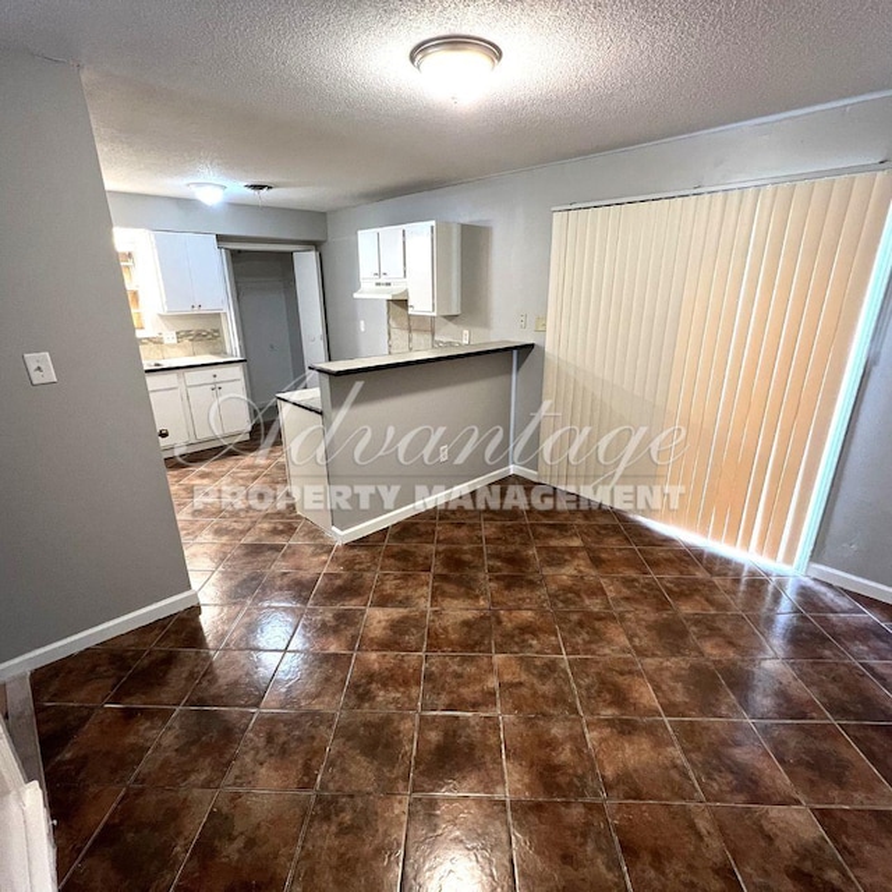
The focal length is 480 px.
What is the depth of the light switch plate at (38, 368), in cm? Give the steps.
Endpoints: (35, 352), (45, 385)
Actual size ~ 12.7 cm
Apparent size = sqrt((45 - 35)**2 + (385 - 352)**2) = 34 px
Depth = focal length * actual size / apparent size = 480 * 12.7 / 34 = 179.3 cm
